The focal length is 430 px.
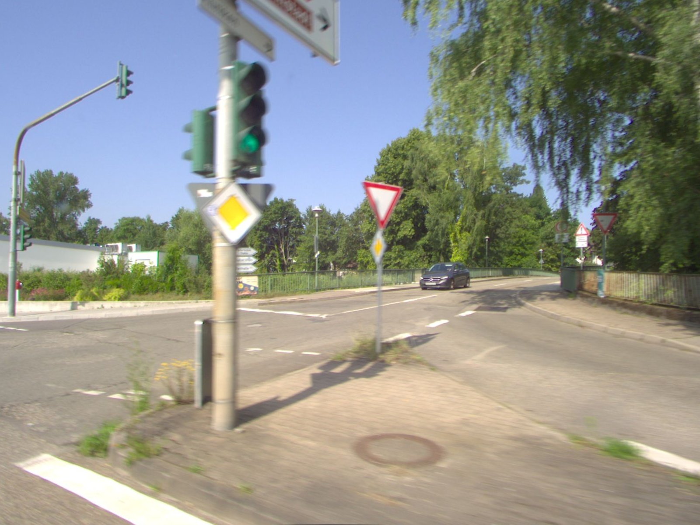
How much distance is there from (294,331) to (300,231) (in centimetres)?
5469

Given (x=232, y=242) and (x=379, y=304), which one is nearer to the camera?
(x=232, y=242)

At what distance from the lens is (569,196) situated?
16.1m

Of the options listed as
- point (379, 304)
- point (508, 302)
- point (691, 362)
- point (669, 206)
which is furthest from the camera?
point (508, 302)

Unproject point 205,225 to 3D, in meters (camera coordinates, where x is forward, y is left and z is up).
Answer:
(70.79, 24.15, 5.90)

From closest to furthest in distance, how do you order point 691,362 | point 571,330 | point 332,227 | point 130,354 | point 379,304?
point 691,362
point 130,354
point 571,330
point 379,304
point 332,227

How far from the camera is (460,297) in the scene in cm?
1964

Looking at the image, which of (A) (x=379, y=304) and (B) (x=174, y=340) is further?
(A) (x=379, y=304)

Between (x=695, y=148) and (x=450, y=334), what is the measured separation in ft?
26.7

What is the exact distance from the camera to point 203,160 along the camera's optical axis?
159 inches

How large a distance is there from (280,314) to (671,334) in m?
9.88

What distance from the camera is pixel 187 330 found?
1075cm

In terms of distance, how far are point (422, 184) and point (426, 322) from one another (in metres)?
34.1

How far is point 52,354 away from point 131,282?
26.1 meters

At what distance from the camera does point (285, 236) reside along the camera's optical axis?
71.0 metres

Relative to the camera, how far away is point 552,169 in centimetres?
1528

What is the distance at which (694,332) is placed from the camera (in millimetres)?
9507

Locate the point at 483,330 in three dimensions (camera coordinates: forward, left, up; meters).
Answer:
(10.35, -3.16, -1.56)

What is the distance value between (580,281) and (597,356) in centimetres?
1041

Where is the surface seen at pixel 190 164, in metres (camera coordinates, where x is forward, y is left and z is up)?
(3.78, 1.42, 0.84)

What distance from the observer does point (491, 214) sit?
4419 cm

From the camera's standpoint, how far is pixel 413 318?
41.2 feet

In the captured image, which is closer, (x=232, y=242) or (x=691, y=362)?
(x=232, y=242)
